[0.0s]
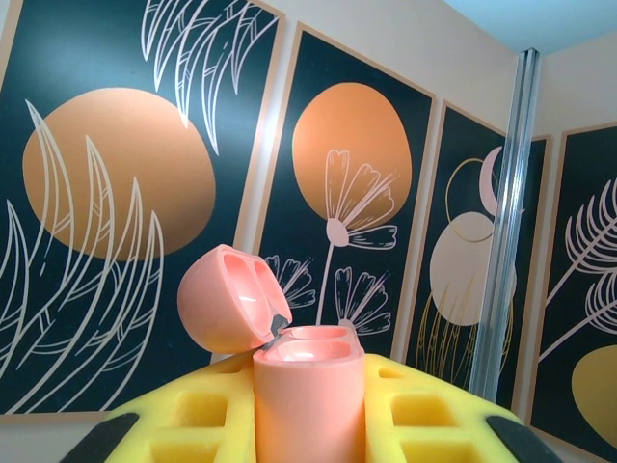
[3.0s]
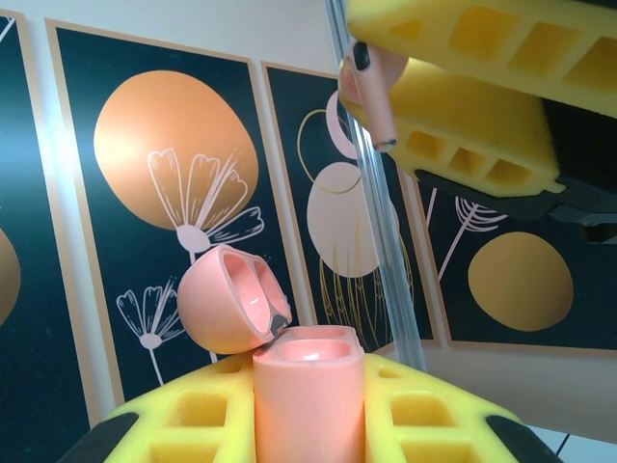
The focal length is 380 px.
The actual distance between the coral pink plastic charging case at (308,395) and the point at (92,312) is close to 51 centimeters.
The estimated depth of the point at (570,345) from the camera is 63 centimeters.
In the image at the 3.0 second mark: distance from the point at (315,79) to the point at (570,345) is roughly 70 centimeters
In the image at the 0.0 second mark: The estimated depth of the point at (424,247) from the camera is 77 centimeters.
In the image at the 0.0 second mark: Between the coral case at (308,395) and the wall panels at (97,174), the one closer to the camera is the coral case.
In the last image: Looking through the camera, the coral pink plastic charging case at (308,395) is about 6 centimeters away.
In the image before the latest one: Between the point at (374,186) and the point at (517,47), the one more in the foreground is the point at (374,186).
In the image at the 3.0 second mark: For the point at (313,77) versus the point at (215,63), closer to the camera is the point at (215,63).
